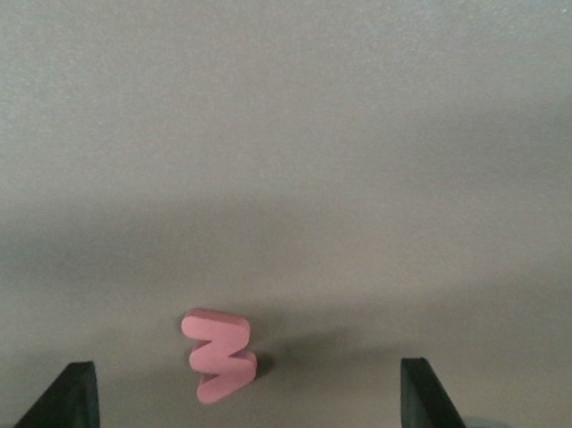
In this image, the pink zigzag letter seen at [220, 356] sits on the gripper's left.
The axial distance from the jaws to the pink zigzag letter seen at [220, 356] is 2.9 cm.
